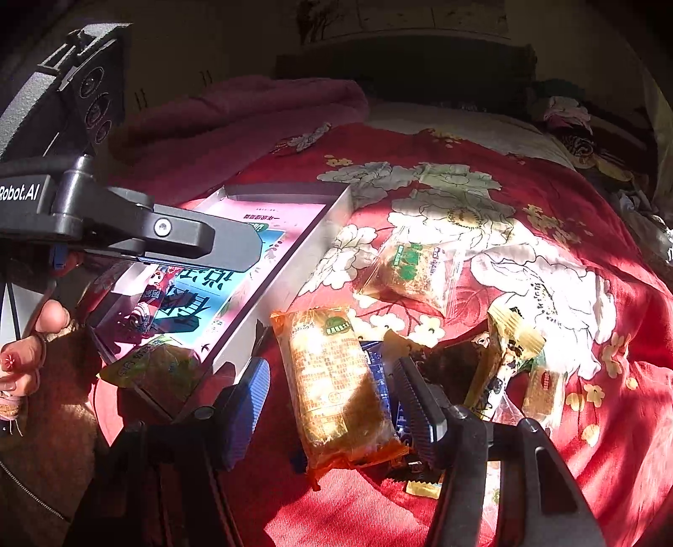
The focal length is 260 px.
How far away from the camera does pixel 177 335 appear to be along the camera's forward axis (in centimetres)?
20.5

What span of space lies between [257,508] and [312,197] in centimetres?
32.6

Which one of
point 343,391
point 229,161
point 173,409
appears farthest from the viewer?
point 229,161

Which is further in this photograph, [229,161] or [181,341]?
[229,161]

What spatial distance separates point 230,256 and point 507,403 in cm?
14.7

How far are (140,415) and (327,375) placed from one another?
17.2cm

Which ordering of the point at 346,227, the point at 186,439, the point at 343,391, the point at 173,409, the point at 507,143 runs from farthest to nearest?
the point at 507,143 > the point at 346,227 > the point at 173,409 > the point at 343,391 > the point at 186,439

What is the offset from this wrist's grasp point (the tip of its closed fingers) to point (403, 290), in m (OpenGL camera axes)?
(0.049, 0.039, -0.049)

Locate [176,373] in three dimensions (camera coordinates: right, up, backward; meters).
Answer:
(-0.108, -0.055, -0.149)

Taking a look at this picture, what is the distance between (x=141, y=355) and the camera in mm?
157

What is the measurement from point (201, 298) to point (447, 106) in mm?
1801

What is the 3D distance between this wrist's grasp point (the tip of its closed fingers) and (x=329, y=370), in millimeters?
9

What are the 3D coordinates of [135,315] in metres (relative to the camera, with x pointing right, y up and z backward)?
(-0.196, -0.021, -0.200)

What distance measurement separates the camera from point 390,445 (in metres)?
0.095

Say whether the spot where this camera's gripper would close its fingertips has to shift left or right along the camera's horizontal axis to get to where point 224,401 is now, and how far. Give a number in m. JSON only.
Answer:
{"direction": "left", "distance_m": 0.041}

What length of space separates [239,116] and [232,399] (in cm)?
84.5

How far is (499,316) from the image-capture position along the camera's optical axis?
11.3 cm

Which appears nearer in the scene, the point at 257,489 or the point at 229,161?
the point at 257,489

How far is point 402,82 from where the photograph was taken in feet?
4.446

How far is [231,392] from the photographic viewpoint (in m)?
0.089

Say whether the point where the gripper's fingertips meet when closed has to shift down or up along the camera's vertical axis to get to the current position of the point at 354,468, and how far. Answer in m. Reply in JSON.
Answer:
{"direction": "down", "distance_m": 0.039}

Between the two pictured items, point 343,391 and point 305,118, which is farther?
point 305,118

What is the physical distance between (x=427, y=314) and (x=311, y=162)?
1.305 ft

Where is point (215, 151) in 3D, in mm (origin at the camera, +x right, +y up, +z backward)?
(-261, 316, -465)

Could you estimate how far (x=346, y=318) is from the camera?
146mm

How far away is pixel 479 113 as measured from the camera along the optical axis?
3.401 ft

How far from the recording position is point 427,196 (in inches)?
11.59
